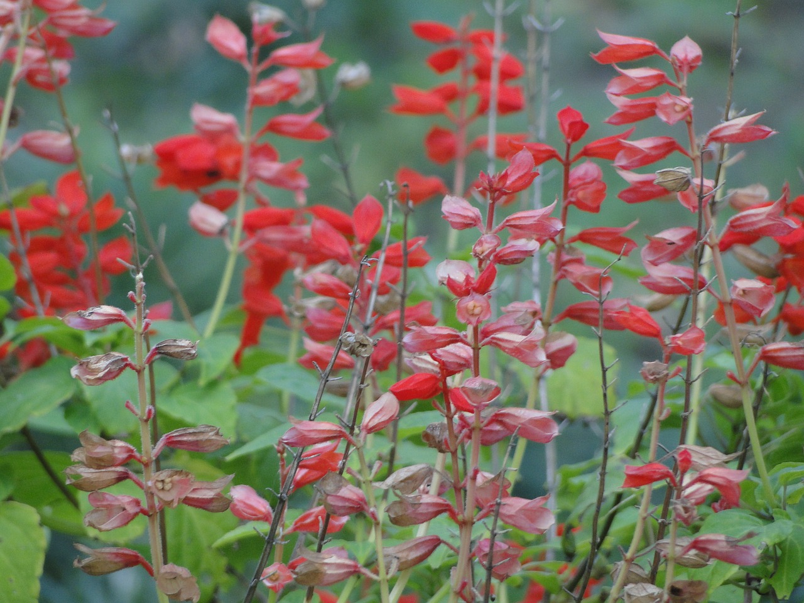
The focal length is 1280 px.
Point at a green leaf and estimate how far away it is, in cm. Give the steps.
Location: (581, 381)
Edge pixels: (565, 414), (603, 344)
Size in pixels = sqrt((603 - 565)^2 + (414 - 344)^2) = 80 px
Physical size ≈ 3.1 cm
Distance from the camera = focal length * physical size / size in pixels = 1280 * 3.1 / 80 = 49.6 cm
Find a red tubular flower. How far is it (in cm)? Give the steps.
Location: (723, 549)
Edge pixels: (689, 542), (758, 556)
Size in pixels = sqrt((758 - 689)^2 + (556 - 542)^2) = 70 px
Physical size ≈ 1.7 cm
Distance from the camera = focal length * physical size / size in pixels = 1280 * 1.7 / 70 = 31.1 cm
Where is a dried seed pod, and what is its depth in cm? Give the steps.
Location: (755, 260)
Edge pixels: (732, 246), (778, 275)
Size in pixels = sqrt((778 - 732)^2 + (275 - 246)^2) = 54 px
Physical size ≈ 1.7 cm
Distance from the camera = focal length * physical size / size in pixels = 1280 * 1.7 / 54 = 40.3 cm
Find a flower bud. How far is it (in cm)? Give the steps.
Location: (108, 559)
Edge pixels: (75, 559), (149, 564)
Size in pixels = sqrt((149 - 75)^2 + (564 - 559)^2) = 74 px
Physical size ≈ 1.8 cm
Distance from the camera = focal length * physical size / size in pixels = 1280 * 1.8 / 74 = 31.1 cm
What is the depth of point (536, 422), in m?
0.300
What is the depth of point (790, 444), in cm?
39.2
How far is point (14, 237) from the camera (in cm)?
47.7
